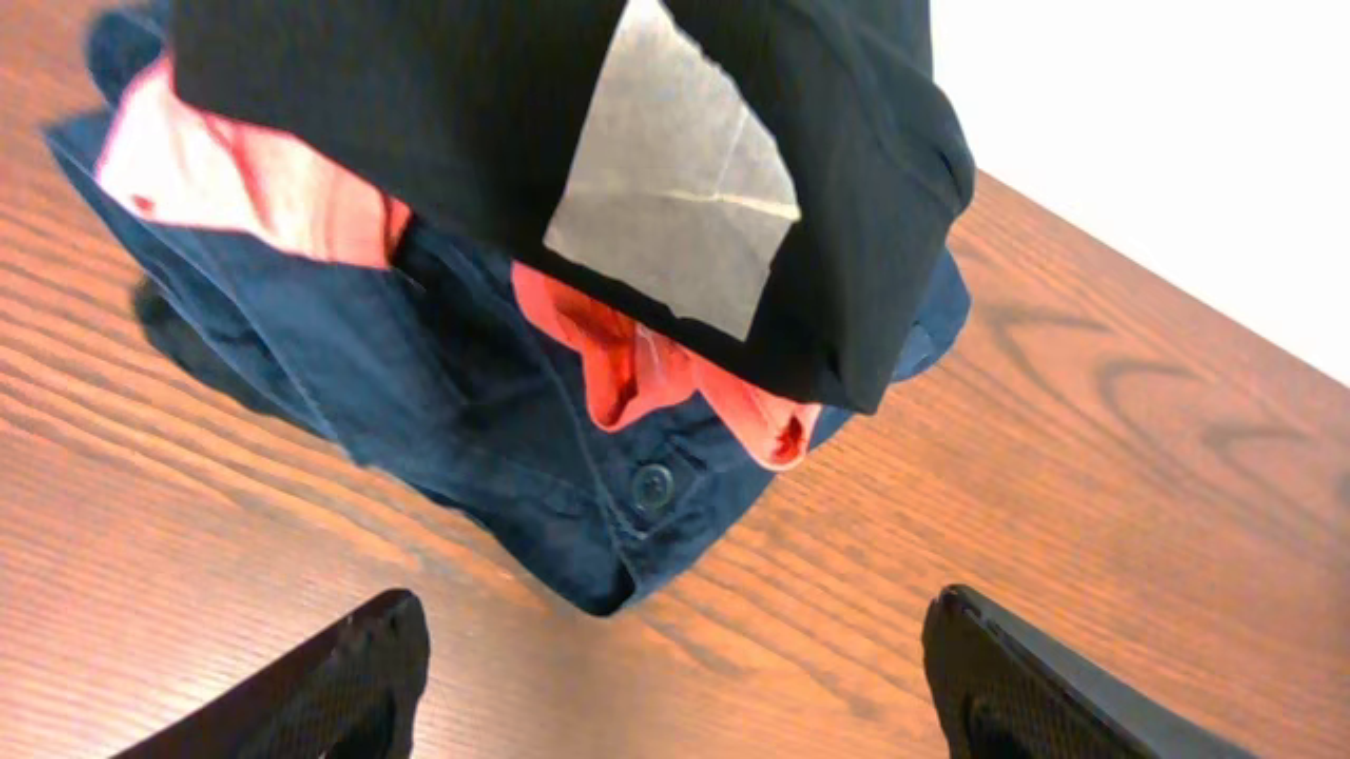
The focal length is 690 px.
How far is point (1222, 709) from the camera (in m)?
0.424
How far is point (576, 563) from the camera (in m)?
0.242
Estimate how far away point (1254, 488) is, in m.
0.478
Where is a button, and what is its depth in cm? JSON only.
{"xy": [654, 481], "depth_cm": 23.3}
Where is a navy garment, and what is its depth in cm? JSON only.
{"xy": [395, 357], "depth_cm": 21.2}
